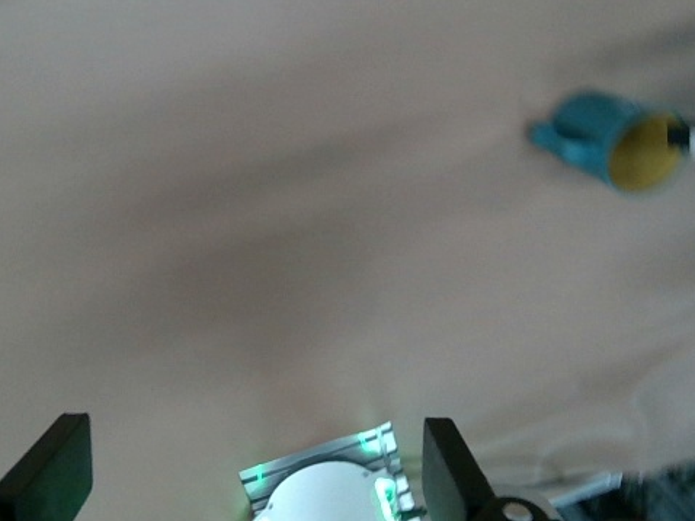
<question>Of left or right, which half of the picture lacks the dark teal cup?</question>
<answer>left</answer>
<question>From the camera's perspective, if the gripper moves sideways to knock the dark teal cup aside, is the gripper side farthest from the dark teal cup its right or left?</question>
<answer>left</answer>
